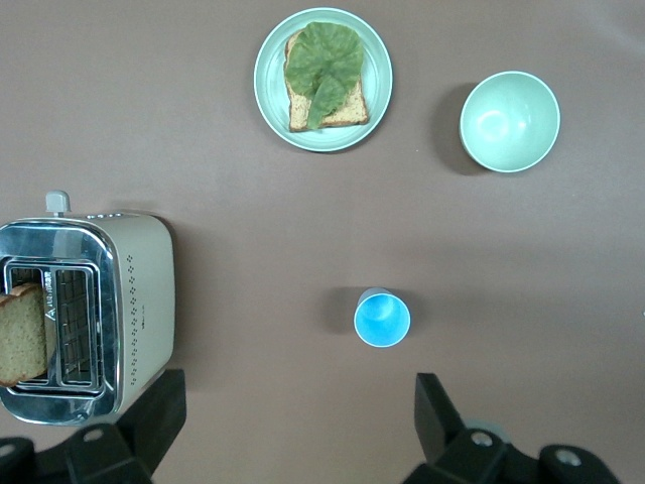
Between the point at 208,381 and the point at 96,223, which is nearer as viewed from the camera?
the point at 96,223

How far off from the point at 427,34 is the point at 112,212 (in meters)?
0.554

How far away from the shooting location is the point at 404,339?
0.630m

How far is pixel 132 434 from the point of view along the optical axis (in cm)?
11.5

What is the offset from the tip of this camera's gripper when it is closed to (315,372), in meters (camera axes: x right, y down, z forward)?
(-0.006, 0.145, 0.476)

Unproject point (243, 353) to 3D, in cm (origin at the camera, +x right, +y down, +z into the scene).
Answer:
(-13.5, 17.5, 63.9)

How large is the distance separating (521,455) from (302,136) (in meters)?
0.533

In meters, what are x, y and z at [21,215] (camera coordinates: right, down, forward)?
(-0.486, -0.050, 0.619)

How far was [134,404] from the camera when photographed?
12.4 centimetres

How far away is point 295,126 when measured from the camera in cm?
57.2

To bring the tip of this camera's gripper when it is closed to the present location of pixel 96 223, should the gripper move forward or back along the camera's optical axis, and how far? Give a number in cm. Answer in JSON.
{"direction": "forward", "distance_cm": 30.1}

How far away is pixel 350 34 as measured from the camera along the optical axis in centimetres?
55.0

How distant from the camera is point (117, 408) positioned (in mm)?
475

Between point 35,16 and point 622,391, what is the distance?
1.085 metres

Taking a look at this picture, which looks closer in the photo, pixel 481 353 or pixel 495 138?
pixel 495 138

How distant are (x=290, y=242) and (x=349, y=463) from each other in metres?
0.389

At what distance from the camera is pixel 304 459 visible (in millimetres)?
660

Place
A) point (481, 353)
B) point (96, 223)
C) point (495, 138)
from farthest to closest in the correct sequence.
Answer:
point (481, 353) > point (495, 138) > point (96, 223)

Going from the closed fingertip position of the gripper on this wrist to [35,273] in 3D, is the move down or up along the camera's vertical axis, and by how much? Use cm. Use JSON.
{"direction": "up", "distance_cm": 3.0}

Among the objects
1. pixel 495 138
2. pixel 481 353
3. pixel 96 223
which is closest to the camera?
pixel 96 223

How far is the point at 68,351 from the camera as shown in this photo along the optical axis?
47.3 centimetres

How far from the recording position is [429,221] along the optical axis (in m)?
0.605

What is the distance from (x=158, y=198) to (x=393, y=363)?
0.459 meters

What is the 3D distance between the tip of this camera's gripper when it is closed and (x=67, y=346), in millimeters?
437

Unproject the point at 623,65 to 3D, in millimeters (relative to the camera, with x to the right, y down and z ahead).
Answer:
(437, -266, 570)

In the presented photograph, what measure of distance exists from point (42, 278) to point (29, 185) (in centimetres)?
25.4

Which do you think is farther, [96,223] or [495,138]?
[495,138]
